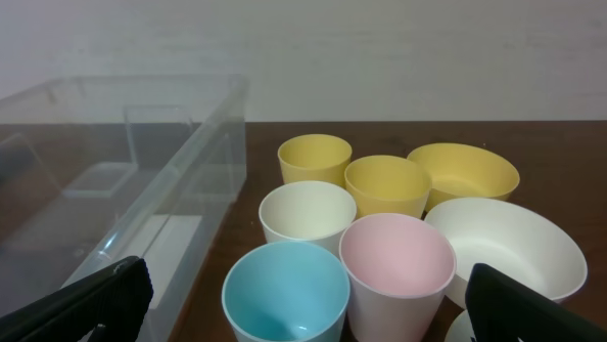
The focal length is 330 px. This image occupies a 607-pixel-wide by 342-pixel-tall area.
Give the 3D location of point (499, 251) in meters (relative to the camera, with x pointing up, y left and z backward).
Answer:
(-0.078, -0.191, -0.322)

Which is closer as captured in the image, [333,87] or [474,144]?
[474,144]

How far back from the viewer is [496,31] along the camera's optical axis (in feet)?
1.700

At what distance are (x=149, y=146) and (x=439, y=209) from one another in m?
0.383

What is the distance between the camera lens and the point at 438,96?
58.0 cm

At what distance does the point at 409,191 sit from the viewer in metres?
0.325

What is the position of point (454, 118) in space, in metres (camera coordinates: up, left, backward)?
(0.096, -0.274, -0.598)

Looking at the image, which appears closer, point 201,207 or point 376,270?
point 376,270

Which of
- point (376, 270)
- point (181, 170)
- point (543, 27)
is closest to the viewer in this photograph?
point (181, 170)

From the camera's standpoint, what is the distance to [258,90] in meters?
0.599

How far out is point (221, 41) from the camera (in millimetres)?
556

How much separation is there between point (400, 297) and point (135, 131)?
411 mm

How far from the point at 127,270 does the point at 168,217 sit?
0.160 meters

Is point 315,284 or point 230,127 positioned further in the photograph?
point 230,127

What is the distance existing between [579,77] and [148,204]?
67.5cm

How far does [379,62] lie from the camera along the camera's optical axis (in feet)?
1.829

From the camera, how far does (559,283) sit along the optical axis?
0.858 feet

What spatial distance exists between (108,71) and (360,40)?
0.454m

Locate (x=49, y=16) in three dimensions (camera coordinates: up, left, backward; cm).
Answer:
(26.2, 43.2, -55.5)

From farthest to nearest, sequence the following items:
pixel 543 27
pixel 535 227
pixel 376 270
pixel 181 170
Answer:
pixel 543 27 > pixel 535 227 > pixel 376 270 > pixel 181 170

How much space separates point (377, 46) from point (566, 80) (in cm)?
32.3

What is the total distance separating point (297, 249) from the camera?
23.2cm

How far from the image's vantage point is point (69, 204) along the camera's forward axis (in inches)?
16.46
